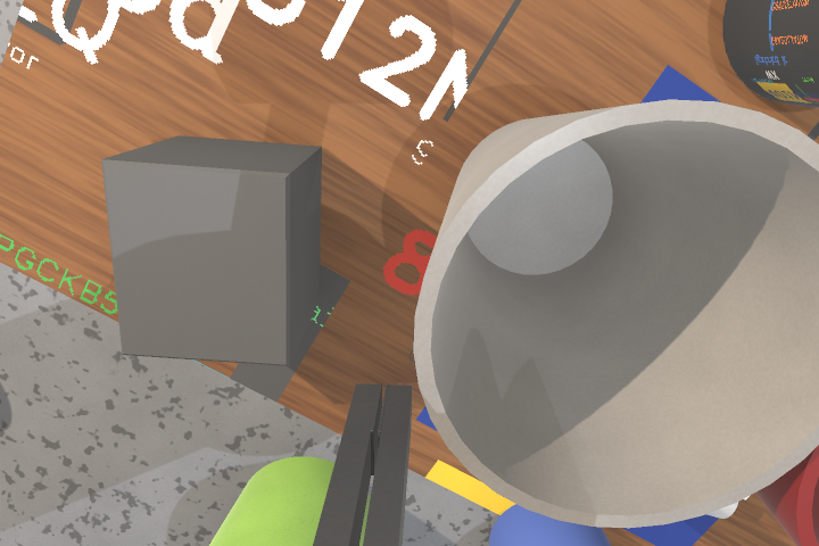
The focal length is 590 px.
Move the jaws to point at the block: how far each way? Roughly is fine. left: 5 cm, up: 3 cm
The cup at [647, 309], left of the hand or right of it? right
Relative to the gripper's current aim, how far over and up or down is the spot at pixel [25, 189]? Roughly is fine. left: 13 cm, up: 3 cm
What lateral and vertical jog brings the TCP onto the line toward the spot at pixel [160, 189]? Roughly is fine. left: 6 cm, up: 4 cm
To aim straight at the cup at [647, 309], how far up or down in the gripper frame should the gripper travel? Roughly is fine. up: 1 cm
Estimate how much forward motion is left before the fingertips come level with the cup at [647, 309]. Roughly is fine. 4 cm
